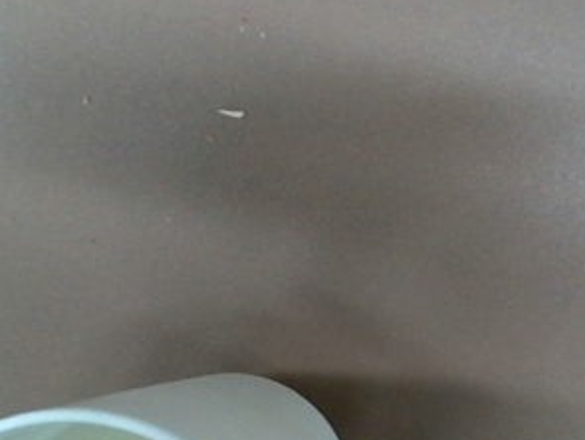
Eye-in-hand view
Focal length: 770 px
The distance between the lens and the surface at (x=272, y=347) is 19.8 cm.
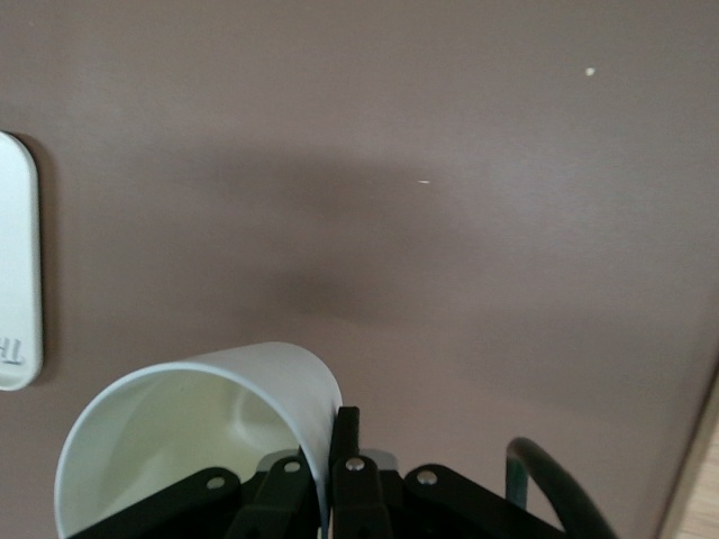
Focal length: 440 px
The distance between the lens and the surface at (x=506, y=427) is 33.2 cm.
